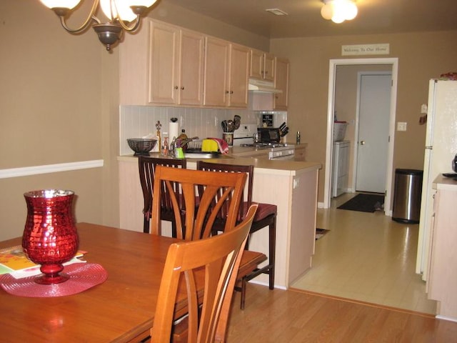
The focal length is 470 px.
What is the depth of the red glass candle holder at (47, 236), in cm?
136.7
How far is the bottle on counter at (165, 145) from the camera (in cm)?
444.5
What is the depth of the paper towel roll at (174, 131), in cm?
460.5
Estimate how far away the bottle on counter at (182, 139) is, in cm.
433.2
